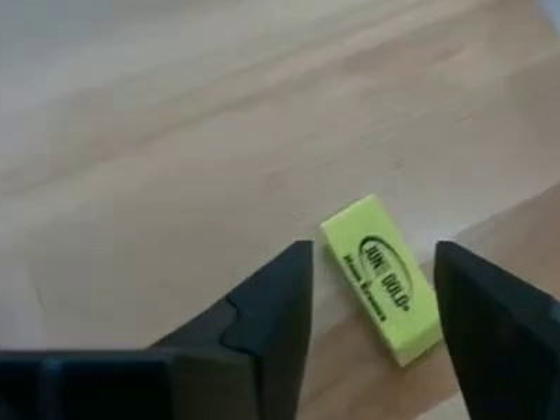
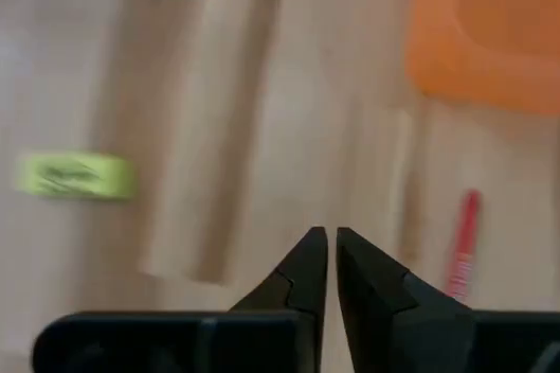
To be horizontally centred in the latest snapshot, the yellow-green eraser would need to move right.
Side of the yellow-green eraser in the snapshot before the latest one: right.
